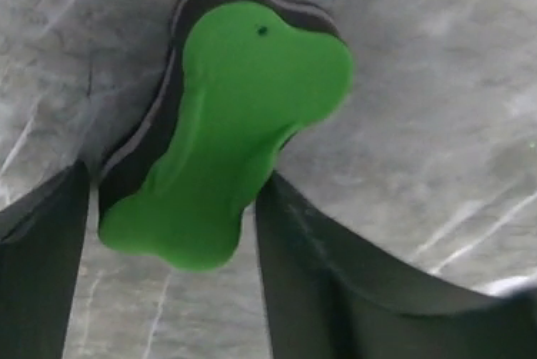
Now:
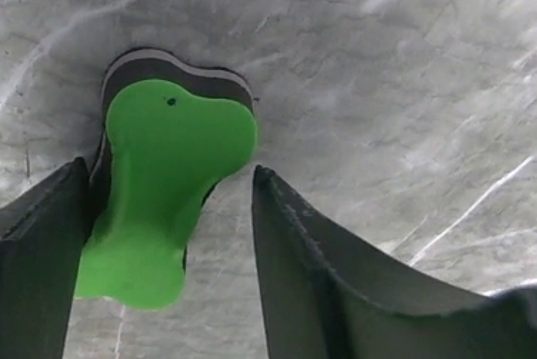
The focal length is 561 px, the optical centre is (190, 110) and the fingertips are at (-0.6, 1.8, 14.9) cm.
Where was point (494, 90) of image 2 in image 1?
out of view
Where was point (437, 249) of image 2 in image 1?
[526, 213]
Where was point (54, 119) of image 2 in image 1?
[126, 27]
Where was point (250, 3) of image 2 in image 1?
out of view
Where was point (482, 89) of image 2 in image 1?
out of view
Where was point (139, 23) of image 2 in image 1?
out of view
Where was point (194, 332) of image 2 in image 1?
[248, 290]
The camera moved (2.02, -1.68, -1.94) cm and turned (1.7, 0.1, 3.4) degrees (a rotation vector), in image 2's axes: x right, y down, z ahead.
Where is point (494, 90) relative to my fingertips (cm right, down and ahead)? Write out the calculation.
Match in image 1: out of view, so can't triangulate
Depth by eye ≈ 15.4 cm
Right of the camera = (x - centre x) * depth / focal length = (494 - 190) * 15.4 / 561 = 8.3 cm
Down from the camera = (y - centre y) * depth / focal length = (90 - 110) * 15.4 / 561 = -0.5 cm
From the fingertips = (right, down, depth) - fingertips = (8.3, -0.5, 15.4) - (-0.6, 1.8, 14.9) = (8.9, -2.3, 0.5) cm
If I closed now, would that point be between the fingertips? no
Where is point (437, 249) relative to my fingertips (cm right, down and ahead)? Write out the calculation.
Match in image 1: (526, 213)
Lens distortion: small
With the camera's turn undone = (526, 213) rotated by (-1.7, -0.1, -3.4) degrees = (533, 210)
Disparity in x = 533 - 437 = 96 px
Pixels from centre = 533 - 190 = 343 px
Depth = (focal length * move right - pixels from centre * move ahead) / disparity = (561 * 2.02 - 343 * (-1.94)) / 96 = (1133.22 - (-665.42)) / 96 = 1798.64 / 96 = 18.7 cm
Right of the camera = (x - centre x) * depth / focal length = (437 - 190) * 18.7 / 561 = 8.2 cm
Down from the camera = (y - centre y) * depth / focal length = (249 - 110) * 18.7 / 561 = 4.6 cm
From the fingertips = (right, down, depth) - fingertips = (8.2, 4.6, 18.7) - (-0.6, 1.8, 14.9) = (8.8, 2.8, 3.8) cm
If I closed now, would that point be between the fingertips? no
